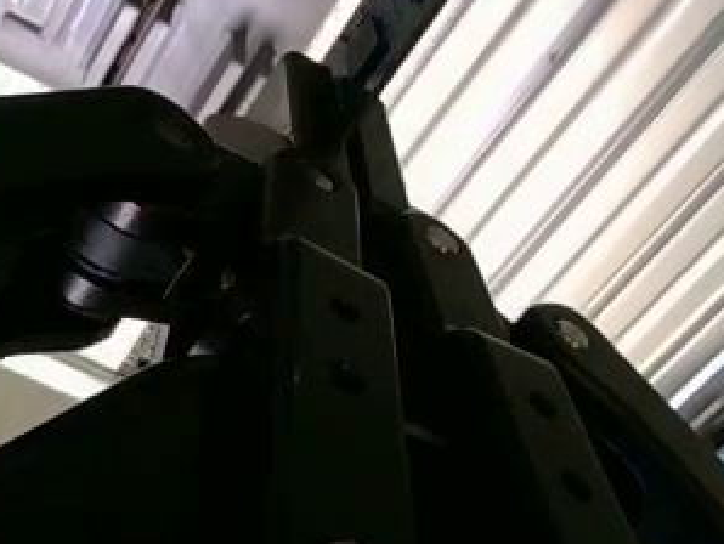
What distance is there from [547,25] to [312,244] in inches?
9.23

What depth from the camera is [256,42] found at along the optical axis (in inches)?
11.84

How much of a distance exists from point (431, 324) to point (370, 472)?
0.118 ft

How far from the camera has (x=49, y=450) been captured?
0.241 feet

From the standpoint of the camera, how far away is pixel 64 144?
0.097 metres

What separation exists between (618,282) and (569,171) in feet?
0.182

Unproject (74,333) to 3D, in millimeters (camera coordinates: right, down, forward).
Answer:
(-32, 7, 105)

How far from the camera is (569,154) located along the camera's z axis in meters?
0.345

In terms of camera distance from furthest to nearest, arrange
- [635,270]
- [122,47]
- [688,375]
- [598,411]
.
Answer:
[688,375]
[635,270]
[122,47]
[598,411]

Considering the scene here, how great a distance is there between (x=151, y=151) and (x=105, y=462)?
4.0cm

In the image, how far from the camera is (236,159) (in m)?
0.119

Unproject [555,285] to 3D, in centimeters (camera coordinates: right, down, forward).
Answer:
(7.3, 0.4, 37.7)

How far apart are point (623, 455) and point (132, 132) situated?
64 millimetres

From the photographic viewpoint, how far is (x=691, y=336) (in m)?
0.398

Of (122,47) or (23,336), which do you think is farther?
(122,47)

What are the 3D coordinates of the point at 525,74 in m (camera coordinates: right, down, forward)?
(0.055, -0.067, 0.325)

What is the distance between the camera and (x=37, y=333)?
0.336 ft

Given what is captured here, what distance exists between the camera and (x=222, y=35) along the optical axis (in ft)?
0.978

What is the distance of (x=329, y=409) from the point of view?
79 millimetres

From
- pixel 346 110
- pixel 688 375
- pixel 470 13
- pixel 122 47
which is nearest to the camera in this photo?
pixel 346 110

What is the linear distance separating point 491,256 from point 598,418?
0.259m

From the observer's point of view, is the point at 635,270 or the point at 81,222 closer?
the point at 81,222

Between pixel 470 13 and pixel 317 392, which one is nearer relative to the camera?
pixel 317 392
